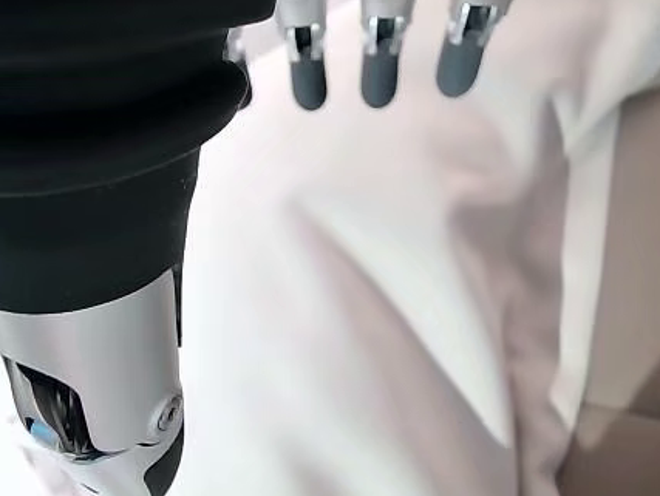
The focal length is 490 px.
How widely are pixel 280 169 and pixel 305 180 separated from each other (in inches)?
0.94

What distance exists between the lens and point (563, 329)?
1.054 ft

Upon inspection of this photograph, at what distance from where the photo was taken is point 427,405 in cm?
27.9

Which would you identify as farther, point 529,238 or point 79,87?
point 529,238

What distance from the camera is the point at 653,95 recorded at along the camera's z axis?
0.338 metres

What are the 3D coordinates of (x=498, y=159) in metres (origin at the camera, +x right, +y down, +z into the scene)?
(0.107, -0.056, 0.308)

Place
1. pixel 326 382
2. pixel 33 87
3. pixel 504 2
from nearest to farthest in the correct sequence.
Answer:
pixel 33 87
pixel 504 2
pixel 326 382

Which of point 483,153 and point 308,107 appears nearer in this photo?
point 308,107

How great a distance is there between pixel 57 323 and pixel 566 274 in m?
0.321

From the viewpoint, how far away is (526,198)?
0.321 m

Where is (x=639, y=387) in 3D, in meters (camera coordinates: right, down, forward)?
(0.184, 0.082, 0.301)

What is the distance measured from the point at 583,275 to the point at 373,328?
0.150 meters

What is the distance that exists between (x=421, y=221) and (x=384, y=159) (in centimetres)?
4.5

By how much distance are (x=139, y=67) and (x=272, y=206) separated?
0.260 meters

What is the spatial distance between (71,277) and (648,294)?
1.111 ft

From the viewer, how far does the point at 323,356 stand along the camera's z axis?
10.89 inches

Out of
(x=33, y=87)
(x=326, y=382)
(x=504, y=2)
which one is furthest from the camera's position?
(x=326, y=382)

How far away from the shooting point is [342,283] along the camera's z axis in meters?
0.286

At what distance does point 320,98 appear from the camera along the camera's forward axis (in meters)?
0.157

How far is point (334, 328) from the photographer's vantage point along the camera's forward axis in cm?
28.0

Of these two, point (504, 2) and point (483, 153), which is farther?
point (483, 153)

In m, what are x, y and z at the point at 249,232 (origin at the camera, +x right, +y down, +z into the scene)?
(-0.053, -0.010, 0.318)

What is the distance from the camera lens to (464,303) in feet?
0.951
